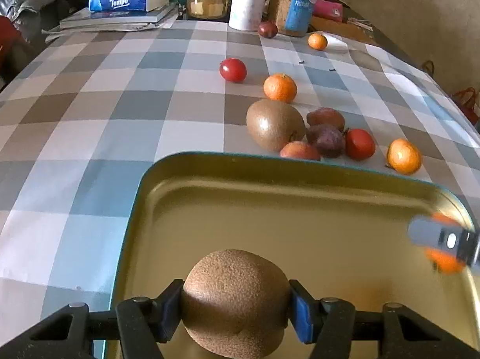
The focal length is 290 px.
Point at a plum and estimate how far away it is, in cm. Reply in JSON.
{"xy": [267, 29], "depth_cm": 47.5}
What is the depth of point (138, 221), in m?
0.205
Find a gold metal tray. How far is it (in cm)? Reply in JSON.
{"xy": [314, 217], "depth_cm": 24.6}
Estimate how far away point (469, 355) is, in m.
0.053
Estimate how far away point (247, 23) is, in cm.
49.6
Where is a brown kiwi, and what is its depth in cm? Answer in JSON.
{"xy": [235, 303], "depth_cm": 11.9}
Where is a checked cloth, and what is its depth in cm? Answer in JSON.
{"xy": [78, 119], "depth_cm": 28.9}
